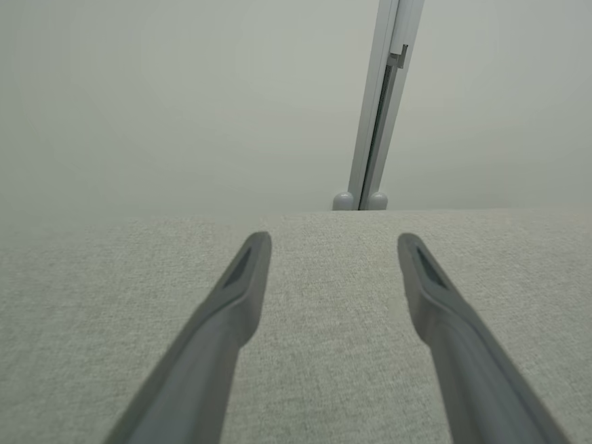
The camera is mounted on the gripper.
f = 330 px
Question: From the viewpoint of this shot, is the point at (49, 179) under 42 in away? Return JSON.
Answer: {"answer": true}

Question: From the viewpoint of this shot, is the point at (37, 396) under 4 in away? Return JSON.
Answer: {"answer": false}

Question: From the viewpoint of this shot, is the point at (327, 228) under 8 in away? Return JSON.
Answer: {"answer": false}

Question: From the viewpoint of this shot, is the point at (284, 327) under 10 in away? Return JSON.
Answer: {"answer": true}

Question: From the viewpoint of this shot, is the point at (340, 334) under 10 in away? Return JSON.
Answer: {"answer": true}

Question: From the viewpoint of this shot, is the point at (373, 269) under 5 in away? Return JSON.
Answer: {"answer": false}

